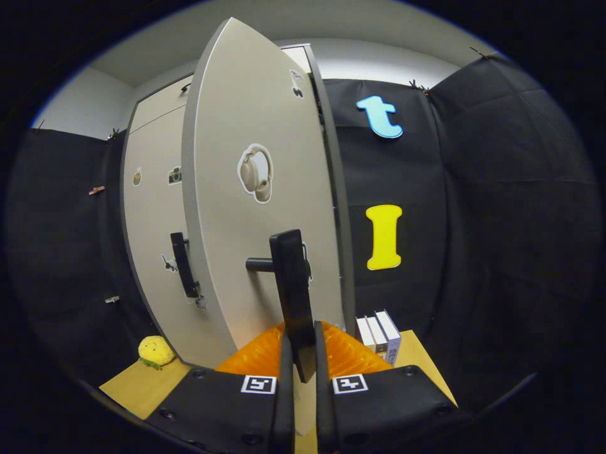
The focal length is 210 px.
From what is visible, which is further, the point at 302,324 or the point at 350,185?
the point at 350,185

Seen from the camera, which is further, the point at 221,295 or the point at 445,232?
the point at 445,232

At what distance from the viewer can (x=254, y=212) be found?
0.131 metres

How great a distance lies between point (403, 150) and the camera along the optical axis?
632 millimetres

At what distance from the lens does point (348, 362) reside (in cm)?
7.9

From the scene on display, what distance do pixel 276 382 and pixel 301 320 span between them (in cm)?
5.3

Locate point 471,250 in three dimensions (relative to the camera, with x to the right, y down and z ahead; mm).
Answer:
(733, 107, 650)

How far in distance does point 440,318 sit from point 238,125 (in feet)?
3.425

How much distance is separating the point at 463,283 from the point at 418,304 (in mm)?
266

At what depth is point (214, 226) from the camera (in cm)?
10.2

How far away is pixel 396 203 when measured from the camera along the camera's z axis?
638 mm

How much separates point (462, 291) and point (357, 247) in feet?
1.993

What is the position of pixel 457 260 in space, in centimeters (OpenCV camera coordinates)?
(65.1, 15.3, 66.1)

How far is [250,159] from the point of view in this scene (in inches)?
5.05

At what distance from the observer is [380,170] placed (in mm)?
628

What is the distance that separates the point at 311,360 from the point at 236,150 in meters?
0.171

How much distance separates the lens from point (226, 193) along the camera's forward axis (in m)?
0.111

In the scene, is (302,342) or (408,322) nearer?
(302,342)

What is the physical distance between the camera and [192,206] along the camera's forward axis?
95 mm

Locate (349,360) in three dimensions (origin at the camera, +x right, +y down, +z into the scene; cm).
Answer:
(2.4, 7.8, 8.1)

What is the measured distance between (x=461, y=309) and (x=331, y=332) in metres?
0.993
